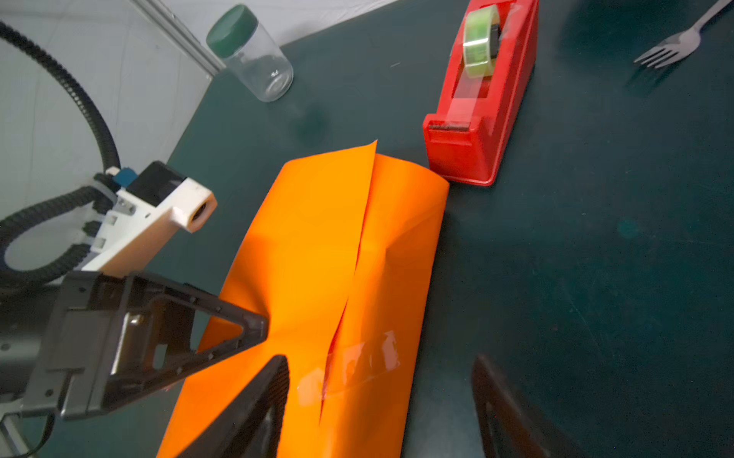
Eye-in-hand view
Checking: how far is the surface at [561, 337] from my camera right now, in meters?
0.166 m

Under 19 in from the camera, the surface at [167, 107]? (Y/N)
N

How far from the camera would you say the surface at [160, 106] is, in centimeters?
58.4 cm

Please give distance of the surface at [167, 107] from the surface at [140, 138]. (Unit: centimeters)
9.2 cm

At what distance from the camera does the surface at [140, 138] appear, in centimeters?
55.6 cm

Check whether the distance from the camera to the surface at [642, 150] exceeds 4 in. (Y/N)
Y

